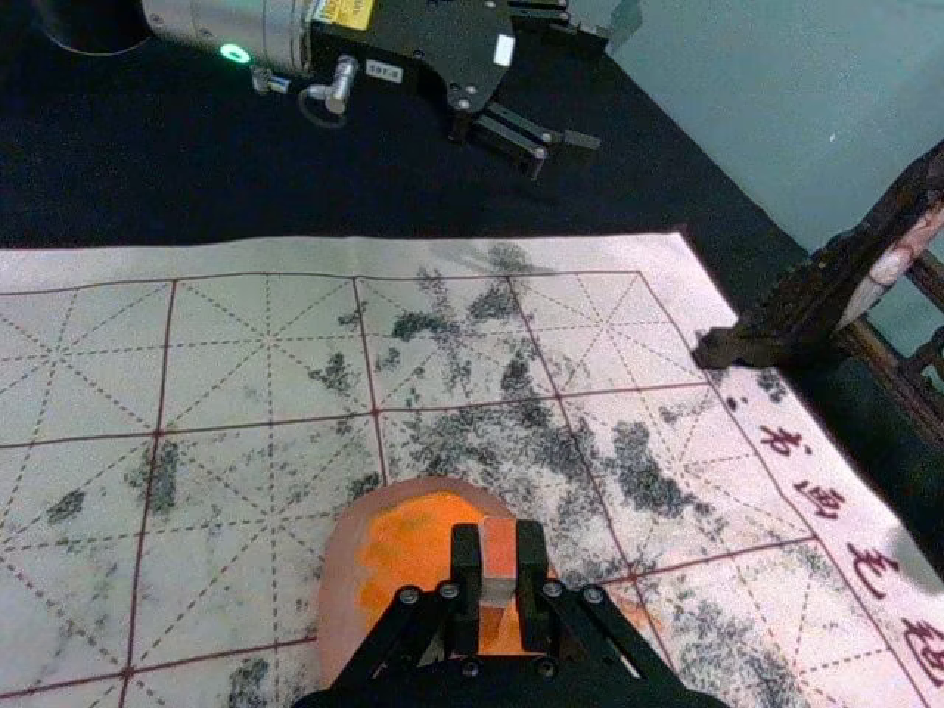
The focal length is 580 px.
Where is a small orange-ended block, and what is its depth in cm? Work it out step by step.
Location: (496, 531)
Edges: (497, 518), (497, 606)
Size in the image = 606 - 518 = 88 px
True size ~ 2.3 cm
Depth = focal length * true size / size in the image = 580 * 2.3 / 88 = 15.2 cm
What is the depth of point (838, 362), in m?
0.363
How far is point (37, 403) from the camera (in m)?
0.262
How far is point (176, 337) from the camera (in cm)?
29.9
